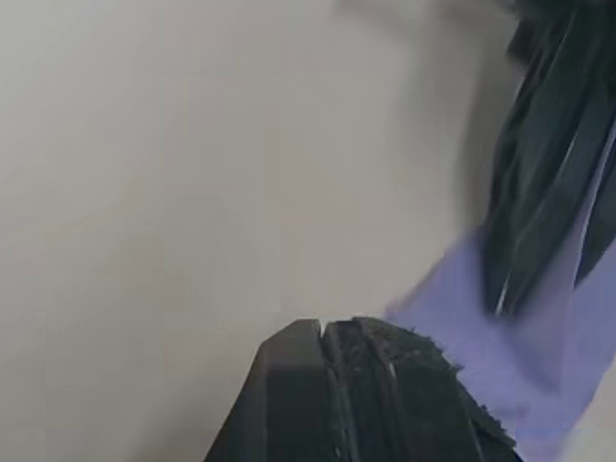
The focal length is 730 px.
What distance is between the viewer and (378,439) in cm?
6.4

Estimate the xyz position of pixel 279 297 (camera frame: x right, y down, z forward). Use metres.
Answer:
(-0.006, 0.015, 0.160)

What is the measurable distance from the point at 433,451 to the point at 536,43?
145 mm

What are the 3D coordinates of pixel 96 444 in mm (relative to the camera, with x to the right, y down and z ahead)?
(-40, 40, 133)

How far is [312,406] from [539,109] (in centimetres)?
11.5

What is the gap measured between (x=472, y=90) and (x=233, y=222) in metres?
0.084

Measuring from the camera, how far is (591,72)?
16.1 cm

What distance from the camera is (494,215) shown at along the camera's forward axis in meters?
0.169

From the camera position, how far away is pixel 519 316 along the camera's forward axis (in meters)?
0.163

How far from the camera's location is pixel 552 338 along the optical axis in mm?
160

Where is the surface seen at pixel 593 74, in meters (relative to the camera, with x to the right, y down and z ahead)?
(0.062, -0.034, 0.161)

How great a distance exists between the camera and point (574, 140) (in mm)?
159

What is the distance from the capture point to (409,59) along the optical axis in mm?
209

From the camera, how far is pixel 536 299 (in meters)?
0.162

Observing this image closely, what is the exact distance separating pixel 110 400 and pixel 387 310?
6.3 cm

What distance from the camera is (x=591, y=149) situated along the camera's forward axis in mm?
159

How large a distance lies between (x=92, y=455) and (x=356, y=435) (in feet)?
0.276
